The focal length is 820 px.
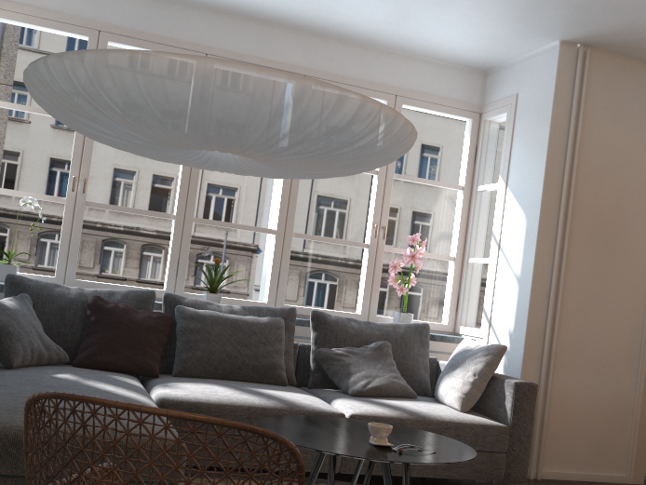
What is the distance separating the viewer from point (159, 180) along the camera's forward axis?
59.5 m

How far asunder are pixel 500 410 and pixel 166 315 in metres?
1.96

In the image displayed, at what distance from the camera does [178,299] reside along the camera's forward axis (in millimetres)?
4856

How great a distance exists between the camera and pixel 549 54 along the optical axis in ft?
17.6

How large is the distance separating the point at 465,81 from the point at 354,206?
164 ft

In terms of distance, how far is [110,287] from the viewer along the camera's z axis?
5297mm

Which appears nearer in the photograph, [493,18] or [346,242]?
[493,18]

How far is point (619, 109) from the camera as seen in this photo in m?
5.40

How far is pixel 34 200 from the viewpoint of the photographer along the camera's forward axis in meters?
5.01

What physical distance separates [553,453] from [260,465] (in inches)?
156

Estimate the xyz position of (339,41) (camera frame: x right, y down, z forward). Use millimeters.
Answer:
(115, -1411, 5818)

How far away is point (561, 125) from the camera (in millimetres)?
5262

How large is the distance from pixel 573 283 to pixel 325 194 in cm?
5125

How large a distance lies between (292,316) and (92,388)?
163cm

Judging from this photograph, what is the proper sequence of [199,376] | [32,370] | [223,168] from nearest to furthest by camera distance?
[223,168]
[32,370]
[199,376]

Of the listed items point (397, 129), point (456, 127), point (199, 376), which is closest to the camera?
point (397, 129)

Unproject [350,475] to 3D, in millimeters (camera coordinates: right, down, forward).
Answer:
(154, 1308, 4592)

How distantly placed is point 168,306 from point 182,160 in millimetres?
1707

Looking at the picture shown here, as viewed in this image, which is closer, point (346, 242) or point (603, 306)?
point (603, 306)

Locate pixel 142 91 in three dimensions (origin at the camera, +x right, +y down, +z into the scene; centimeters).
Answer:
(-55, -46, 255)

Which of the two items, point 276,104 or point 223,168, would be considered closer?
point 276,104

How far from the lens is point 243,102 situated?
8.30ft

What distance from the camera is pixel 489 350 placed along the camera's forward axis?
15.4 feet
